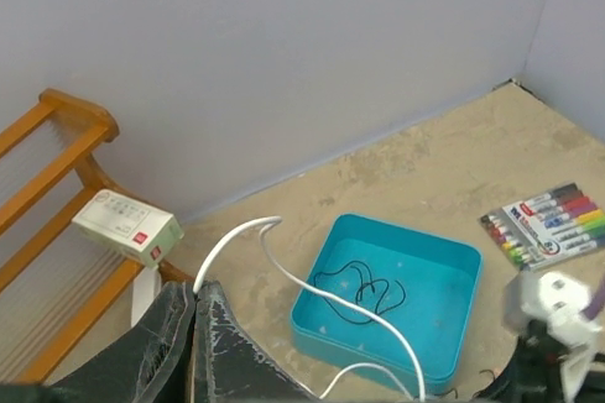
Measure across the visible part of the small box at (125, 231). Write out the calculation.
Real size: about 6.0 cm
Edges: (117, 251), (139, 202)
Size in the image = sqrt((139 - 117)^2 + (251 - 202)^2) = 54 px
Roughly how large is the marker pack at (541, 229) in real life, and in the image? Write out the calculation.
Real size: about 14.2 cm
Edges: (499, 244), (600, 210)
Size in the image = sqrt((600 - 499)^2 + (244 - 210)^2) = 107 px
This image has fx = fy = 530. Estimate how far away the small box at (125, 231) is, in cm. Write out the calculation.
Distance from the camera = focal length * real size / size in the image = 530 * 6.0 / 54 = 58.9 cm
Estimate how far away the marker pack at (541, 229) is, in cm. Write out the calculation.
Distance from the camera = focal length * real size / size in the image = 530 * 14.2 / 107 = 70.3 cm
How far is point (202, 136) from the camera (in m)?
0.721
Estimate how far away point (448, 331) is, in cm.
62.8
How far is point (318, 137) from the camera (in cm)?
81.5
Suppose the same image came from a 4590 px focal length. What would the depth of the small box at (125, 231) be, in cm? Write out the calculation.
Distance from the camera = focal length * real size / size in the image = 4590 * 6.0 / 54 = 510.0 cm
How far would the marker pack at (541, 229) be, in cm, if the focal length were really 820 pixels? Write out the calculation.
Distance from the camera = focal length * real size / size in the image = 820 * 14.2 / 107 = 108.8 cm
